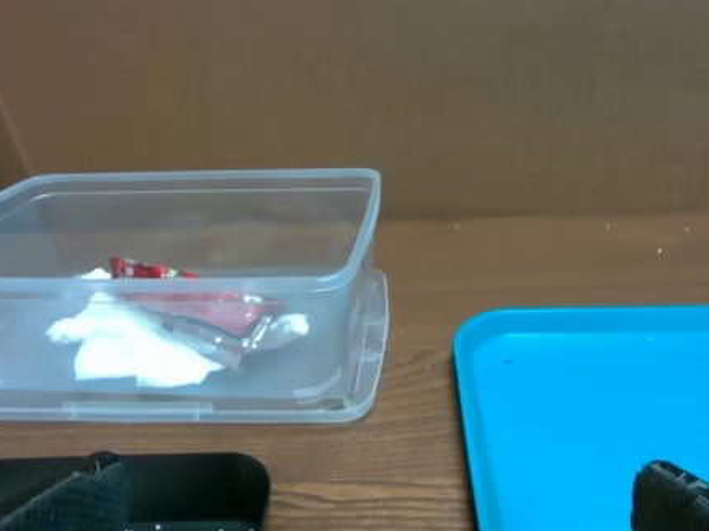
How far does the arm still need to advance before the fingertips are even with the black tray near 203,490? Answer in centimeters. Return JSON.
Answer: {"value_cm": 12.6}
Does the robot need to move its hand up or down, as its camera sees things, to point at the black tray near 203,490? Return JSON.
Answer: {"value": "down"}
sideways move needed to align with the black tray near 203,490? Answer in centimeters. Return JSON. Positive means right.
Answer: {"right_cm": -9.2}
